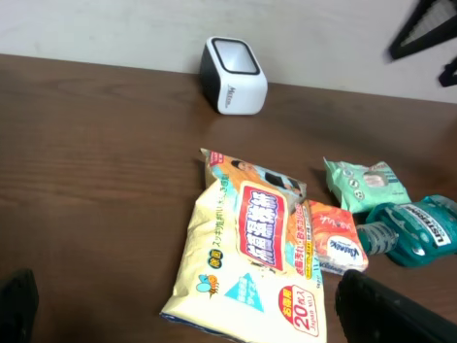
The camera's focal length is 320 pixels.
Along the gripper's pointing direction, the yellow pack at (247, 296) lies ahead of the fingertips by 0.099 m.
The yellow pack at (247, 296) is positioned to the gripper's right.
